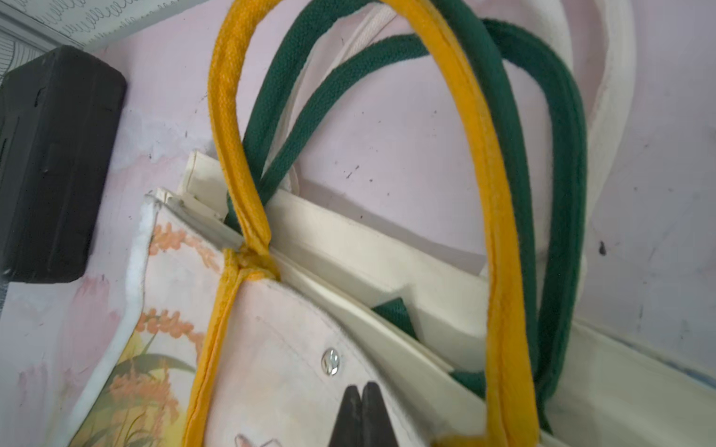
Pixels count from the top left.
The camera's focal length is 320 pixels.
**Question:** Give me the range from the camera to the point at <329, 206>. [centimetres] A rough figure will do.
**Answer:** Roughly 20 centimetres.

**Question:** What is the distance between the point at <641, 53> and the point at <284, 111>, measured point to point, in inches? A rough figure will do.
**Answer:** Roughly 7 inches.

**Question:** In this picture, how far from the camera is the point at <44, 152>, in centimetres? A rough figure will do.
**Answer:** Roughly 31 centimetres.

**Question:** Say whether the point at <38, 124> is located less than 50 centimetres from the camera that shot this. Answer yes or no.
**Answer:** Yes.

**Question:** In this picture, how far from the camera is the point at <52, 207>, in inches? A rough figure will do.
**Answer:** Roughly 12 inches.

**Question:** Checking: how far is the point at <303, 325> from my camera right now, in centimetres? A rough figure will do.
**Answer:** Roughly 16 centimetres.

